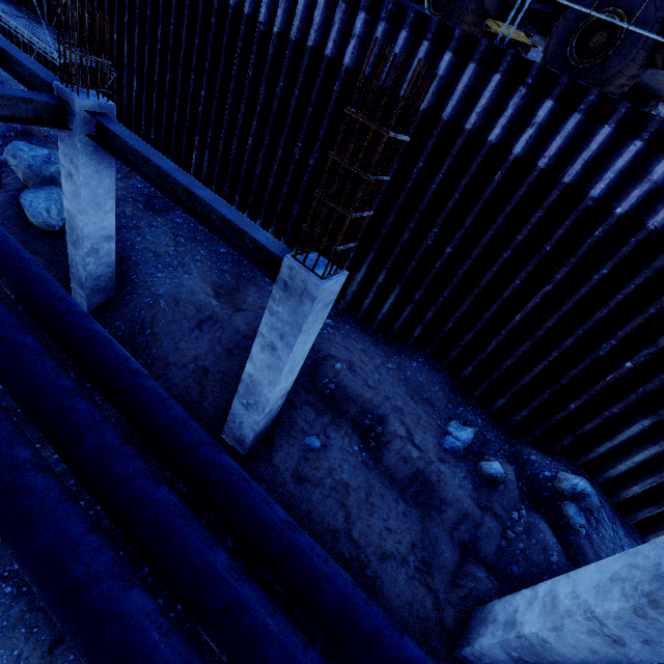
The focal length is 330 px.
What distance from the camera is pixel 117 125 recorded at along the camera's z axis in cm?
531

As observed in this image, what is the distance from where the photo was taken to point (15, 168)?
8.44 meters

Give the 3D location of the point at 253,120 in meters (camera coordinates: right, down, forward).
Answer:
(-2.04, -5.49, 8.63)

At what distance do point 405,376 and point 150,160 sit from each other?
638cm

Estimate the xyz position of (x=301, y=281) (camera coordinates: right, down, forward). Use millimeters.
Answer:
(-369, -606, 4000)

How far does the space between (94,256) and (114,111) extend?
2815 mm

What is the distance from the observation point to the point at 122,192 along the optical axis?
10.1 meters

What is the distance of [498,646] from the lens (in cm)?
440

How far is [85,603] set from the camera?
10.6 ft

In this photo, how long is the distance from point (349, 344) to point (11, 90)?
7.07m

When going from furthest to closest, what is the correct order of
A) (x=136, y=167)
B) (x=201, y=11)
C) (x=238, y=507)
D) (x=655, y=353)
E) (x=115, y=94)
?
1. (x=115, y=94)
2. (x=201, y=11)
3. (x=655, y=353)
4. (x=136, y=167)
5. (x=238, y=507)

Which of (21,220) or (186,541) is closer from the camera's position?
(186,541)

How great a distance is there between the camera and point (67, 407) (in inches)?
176

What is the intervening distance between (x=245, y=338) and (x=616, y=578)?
689 centimetres

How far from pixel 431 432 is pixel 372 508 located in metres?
2.02

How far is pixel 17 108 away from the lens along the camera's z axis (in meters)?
4.84

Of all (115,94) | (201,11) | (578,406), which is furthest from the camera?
(115,94)

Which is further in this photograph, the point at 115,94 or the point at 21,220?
the point at 115,94

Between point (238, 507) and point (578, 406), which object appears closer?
point (238, 507)

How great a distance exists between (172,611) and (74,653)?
3.73 feet

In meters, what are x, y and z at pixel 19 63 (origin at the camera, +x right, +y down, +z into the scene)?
(-5.66, -4.85, 6.01)

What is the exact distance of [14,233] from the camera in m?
8.27

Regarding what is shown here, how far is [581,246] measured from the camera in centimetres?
601
